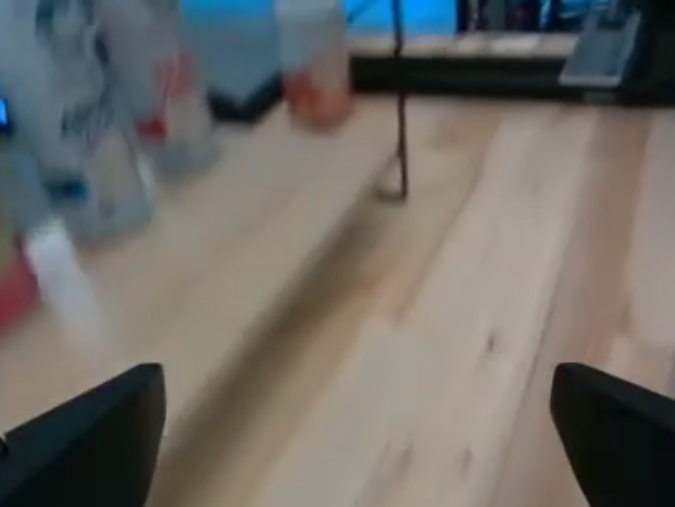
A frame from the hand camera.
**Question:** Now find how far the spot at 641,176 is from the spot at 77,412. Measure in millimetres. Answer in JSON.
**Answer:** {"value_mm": 452}

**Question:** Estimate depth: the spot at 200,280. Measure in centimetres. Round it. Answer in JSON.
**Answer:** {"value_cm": 33}

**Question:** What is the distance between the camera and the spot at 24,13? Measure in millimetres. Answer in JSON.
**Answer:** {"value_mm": 293}

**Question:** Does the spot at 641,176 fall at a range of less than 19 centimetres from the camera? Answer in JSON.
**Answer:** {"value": false}

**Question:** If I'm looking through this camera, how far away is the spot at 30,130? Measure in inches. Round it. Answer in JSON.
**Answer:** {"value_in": 13}

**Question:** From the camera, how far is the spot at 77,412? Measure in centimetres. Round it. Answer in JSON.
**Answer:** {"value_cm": 8}

